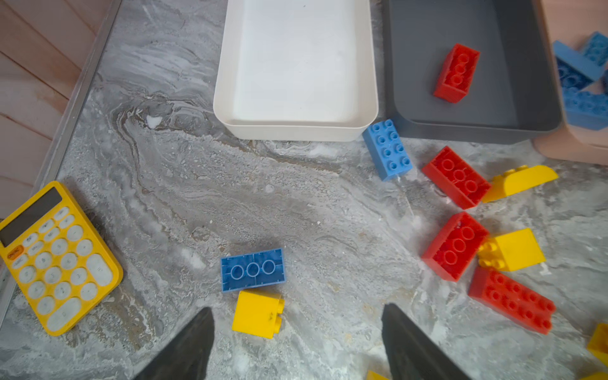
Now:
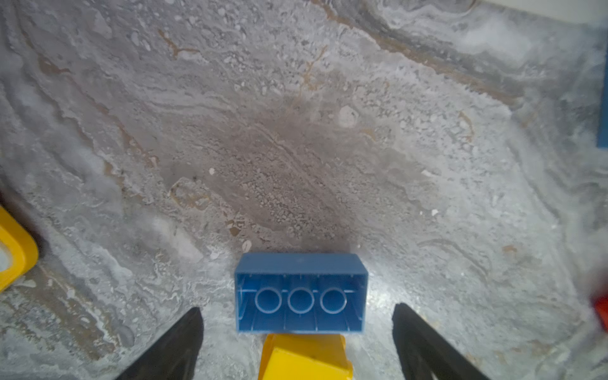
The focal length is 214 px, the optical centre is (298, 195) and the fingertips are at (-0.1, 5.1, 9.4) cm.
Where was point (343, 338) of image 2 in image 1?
[281, 297]
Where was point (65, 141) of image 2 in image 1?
[146, 219]
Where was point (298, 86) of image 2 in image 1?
[246, 180]
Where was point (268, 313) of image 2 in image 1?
[237, 279]
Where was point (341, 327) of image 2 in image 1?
[274, 280]
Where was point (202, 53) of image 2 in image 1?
[207, 175]
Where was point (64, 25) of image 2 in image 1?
[154, 175]
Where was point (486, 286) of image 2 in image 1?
[359, 257]
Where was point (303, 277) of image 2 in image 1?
[254, 258]
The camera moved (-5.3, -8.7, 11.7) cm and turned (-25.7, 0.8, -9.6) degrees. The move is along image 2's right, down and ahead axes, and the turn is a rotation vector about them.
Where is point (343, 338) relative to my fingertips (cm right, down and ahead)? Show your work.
In image 1: (281, 297)
Lens distortion: small
Without the rotation = (281, 297) rotated by (25.7, -0.8, 9.6) degrees = (272, 191)
Disparity in y = 191 − 338 = -147 px
Pixels from centre = 191 − 195 = -4 px
Depth = (focal length × move down − pixels from centre × move ahead) / disparity = (214 × (-8.7) − (-4) × 11.7) / (-147) = (-1861.8 − (-46.8)) / (-147) = -1815 / (-147) = 12.3 cm
Right of the camera ≈ 2.6 cm
Down from the camera ≈ 7.7 cm
From the fingertips = (right, down, depth) − fingertips = (2.6, 7.7, 12.3) − (-0.1, 5.1, 9.4) = (2.7, 2.6, 2.9) cm
Between the fingers? no
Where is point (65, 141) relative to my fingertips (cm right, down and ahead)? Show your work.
In image 1: (146, 219)
Lens distortion: small
Without the rotation = (146, 219) rotated by (25.7, -0.8, 9.6) degrees = (135, 91)
Disparity in x = 135 − 65 = 70 px
Pixels from centre = 135 − 298 = -163 px
Depth = (focal length × move right − pixels from centre × move ahead) / disparity = (214 × (-5.3) − (-163) × 11.7) / 70 = (-1134.2 − (-1907.1)) / 70 = 772.9 / 70 = 11.0 cm
Right of the camera = (x − centre x) × depth / focal length = (65 − 298) × 11.0 / 214 = -12.0 cm
Down from the camera = (y − centre y) × depth / focal length = (141 − 195) × 11.0 / 214 = -2.8 cm
From the fingertips = (right, down, depth) − fingertips = (-12.0, -2.8, 11.0) − (-0.1, 5.1, 9.4) = (-11.9, -7.9, 1.6) cm
Between the fingers? no
